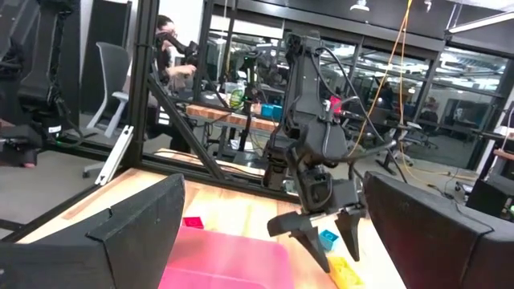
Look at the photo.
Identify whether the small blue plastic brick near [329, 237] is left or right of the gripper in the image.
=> right
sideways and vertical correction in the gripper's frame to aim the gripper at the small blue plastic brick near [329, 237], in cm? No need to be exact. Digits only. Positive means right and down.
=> 13, 29
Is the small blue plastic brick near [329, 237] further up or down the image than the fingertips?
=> down
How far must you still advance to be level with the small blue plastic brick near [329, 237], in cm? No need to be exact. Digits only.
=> 30
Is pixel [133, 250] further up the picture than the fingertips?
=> no
